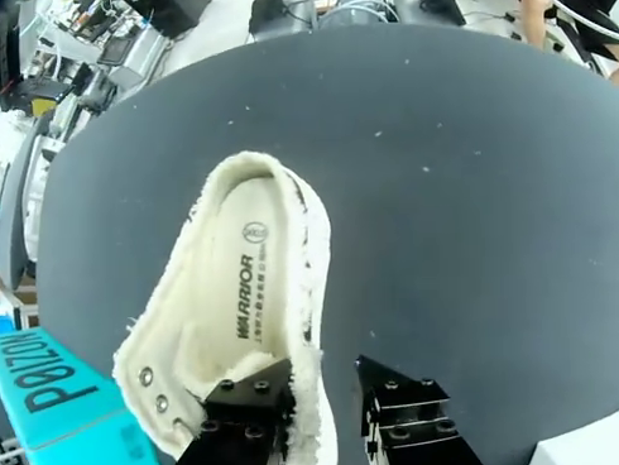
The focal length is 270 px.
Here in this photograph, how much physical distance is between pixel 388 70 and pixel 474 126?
0.08 m

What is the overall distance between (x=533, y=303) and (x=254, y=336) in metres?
0.17

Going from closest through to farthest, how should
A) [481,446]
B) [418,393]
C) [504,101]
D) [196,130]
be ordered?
[418,393]
[481,446]
[504,101]
[196,130]

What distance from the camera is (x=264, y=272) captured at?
13.0 cm

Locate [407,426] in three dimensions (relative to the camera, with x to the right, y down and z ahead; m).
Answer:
(0.032, 0.063, 0.066)

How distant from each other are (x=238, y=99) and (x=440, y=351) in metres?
0.25

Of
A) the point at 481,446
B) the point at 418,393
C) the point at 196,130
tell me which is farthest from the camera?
the point at 196,130

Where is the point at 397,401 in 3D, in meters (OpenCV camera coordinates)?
(0.030, 0.057, 0.074)

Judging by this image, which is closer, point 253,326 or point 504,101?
point 253,326

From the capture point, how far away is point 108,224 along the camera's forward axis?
240mm

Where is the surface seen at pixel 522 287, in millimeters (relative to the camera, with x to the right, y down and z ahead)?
(137, 31, 129)

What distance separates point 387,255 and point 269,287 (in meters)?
0.07

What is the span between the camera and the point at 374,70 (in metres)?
0.18

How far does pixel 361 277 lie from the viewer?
0.16 m

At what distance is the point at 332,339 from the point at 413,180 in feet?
0.38

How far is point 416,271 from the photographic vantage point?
151mm

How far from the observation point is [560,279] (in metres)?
0.12

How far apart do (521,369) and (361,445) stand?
0.412ft

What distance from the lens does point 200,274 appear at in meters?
0.13

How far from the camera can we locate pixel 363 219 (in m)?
0.16

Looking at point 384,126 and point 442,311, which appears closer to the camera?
point 442,311

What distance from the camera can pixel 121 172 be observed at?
244 mm

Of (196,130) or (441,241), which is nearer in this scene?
(441,241)
